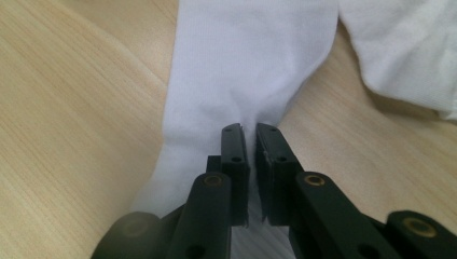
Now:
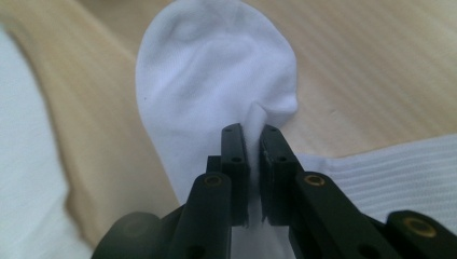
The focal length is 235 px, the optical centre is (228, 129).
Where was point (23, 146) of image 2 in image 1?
out of view
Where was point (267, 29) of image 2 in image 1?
out of view
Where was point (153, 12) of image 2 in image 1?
out of view
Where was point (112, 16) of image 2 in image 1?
out of view
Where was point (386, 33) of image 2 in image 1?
out of view
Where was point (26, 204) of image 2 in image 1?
out of view
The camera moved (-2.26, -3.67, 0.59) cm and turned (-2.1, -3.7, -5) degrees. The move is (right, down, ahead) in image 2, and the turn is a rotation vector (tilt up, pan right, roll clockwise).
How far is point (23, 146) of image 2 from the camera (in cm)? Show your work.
Same point in image 1: out of view, so can't triangulate
Depth by eye ≈ 12.5 cm
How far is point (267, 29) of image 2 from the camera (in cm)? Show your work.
Same point in image 1: out of view, so can't triangulate
Depth by eye ≈ 11.0 cm
